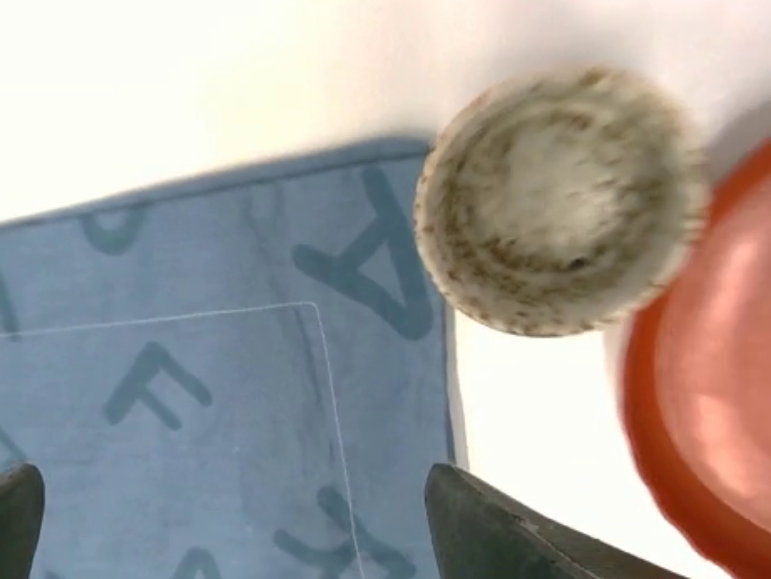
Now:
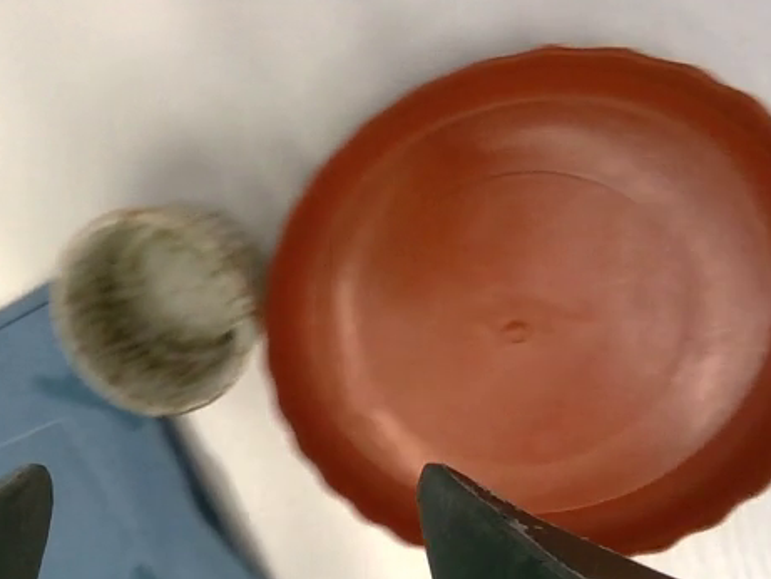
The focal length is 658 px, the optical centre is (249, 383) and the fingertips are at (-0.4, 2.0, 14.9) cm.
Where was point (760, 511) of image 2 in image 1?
out of view
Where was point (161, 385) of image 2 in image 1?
[497, 297]
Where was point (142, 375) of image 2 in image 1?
[475, 279]
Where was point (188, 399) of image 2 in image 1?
[537, 323]
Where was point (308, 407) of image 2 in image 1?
[646, 369]
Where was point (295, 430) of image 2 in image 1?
[626, 391]
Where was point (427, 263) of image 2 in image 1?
out of view
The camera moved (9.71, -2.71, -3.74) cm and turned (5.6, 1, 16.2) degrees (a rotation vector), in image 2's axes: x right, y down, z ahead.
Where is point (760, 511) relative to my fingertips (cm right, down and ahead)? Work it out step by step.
In image 1: out of view, so can't triangulate
Depth by eye ≈ 22.2 cm
Right of the camera ≈ 17.5 cm
Down from the camera ≈ 4.4 cm
From the fingertips = (right, down, depth) - fingertips = (17.5, 4.4, 22.2) - (-0.4, 2.0, 14.9) = (17.9, 2.4, 7.3) cm
Between the fingers? no
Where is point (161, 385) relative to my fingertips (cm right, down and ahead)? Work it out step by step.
In image 1: (497, 297)
Lens distortion: small
With the camera's turn undone = (497, 297) rotated by (-5.6, -1, -16.2) degrees = (457, 299)
Parallax in x = 457 - 161 = 296 px
Pixels from centre = 457 - 249 = 208 px
Depth = (focal length · move right - pixels from centre · move ahead) / parallax = (658 · 9.71 - 208 · (-3.74)) / 296 = (6389.18 - (-777.92)) / 296 = 7167.1 / 296 = 24.2 cm
Right of the camera = (x - centre x) · depth / focal length = (161 - 249) · 24.2 / 658 = -3.2 cm
Down from the camera = (y - centre y) · depth / focal length = (385 - 383) · 24.2 / 658 = 0.1 cm
From the fingertips = (right, down, depth) - fingertips = (-3.2, 0.1, 24.2) - (-0.4, 2.0, 14.9) = (-2.8, -1.9, 9.3) cm
Between the fingers? no
